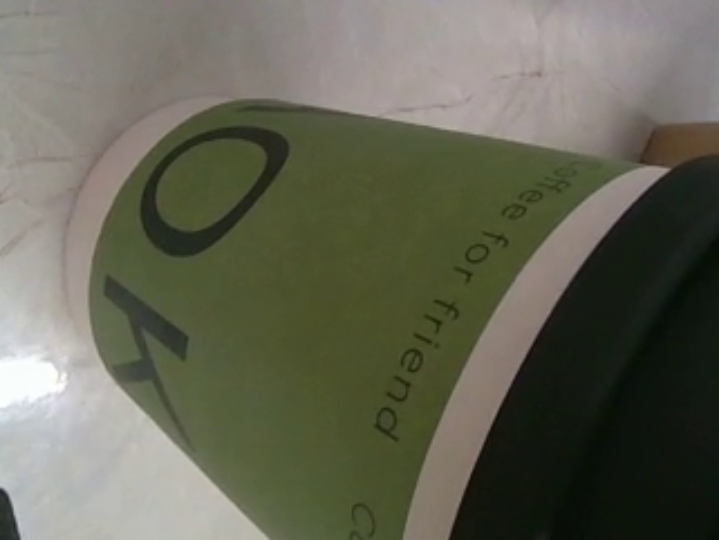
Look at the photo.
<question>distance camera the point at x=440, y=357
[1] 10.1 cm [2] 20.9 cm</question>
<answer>1</answer>
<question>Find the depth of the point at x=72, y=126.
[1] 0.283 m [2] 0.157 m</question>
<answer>2</answer>
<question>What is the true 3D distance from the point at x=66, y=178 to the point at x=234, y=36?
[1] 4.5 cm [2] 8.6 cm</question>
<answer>1</answer>
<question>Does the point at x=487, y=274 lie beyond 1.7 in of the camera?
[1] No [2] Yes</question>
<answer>2</answer>
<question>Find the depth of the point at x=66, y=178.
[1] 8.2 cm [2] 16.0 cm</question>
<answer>2</answer>
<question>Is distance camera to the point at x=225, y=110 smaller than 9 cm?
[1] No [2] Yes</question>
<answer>1</answer>
